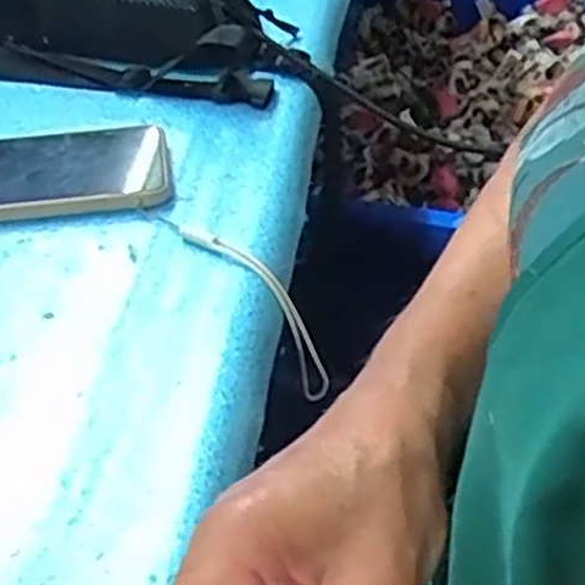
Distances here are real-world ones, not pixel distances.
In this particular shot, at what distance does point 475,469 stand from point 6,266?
31.3 centimetres

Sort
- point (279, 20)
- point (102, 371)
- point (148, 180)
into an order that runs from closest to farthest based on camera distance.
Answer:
point (102, 371), point (148, 180), point (279, 20)

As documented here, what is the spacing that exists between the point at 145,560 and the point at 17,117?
1.121ft

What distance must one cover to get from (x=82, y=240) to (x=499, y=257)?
10.06 inches

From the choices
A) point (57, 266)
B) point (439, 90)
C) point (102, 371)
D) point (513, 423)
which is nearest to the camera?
point (513, 423)

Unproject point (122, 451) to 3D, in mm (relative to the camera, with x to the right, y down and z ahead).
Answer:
(-76, 71, 380)

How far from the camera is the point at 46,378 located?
0.404m

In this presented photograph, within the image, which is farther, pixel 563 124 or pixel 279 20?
pixel 279 20

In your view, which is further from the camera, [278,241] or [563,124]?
[278,241]

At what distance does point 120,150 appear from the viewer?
0.534 meters

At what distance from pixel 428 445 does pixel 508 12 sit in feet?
3.474

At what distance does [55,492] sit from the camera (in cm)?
36.6

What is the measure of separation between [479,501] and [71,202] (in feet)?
1.089

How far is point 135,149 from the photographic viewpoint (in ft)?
1.762

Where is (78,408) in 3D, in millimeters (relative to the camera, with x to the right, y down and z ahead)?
(-100, 54, 393)

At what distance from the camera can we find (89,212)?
496 millimetres

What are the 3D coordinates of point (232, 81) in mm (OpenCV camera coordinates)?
(-44, -153, 599)

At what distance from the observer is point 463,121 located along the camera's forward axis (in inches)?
40.06

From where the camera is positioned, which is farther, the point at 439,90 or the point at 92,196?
the point at 439,90

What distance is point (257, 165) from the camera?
541 millimetres

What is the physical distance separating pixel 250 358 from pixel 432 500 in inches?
7.21

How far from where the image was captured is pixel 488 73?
1087 mm

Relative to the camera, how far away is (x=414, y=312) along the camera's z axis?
31.5cm
